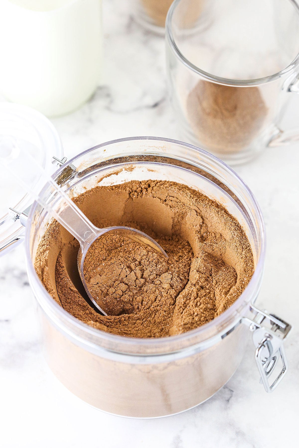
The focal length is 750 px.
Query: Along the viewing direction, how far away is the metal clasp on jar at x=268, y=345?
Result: approx. 381 mm
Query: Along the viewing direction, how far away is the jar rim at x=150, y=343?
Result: approx. 359 mm
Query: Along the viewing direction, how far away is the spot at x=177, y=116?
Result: approx. 547 mm
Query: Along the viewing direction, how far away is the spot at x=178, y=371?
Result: approx. 390 mm
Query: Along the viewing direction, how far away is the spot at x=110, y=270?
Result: approx. 431 mm
